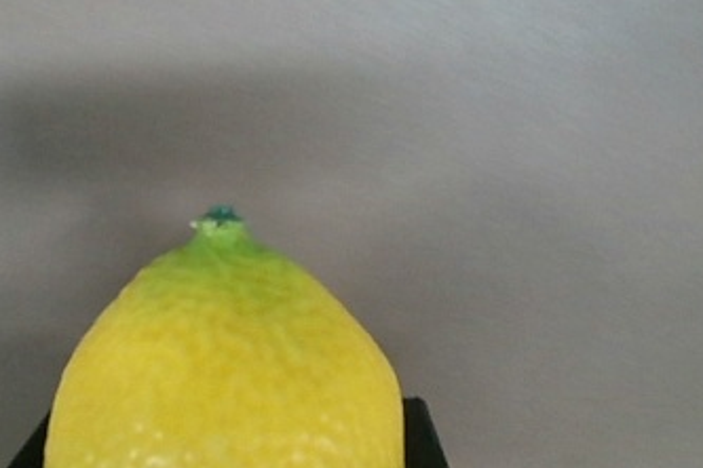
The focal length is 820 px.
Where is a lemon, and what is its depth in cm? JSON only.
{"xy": [224, 456], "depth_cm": 10.3}
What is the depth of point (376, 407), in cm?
11.8
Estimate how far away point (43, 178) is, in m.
0.207
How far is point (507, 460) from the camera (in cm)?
21.3
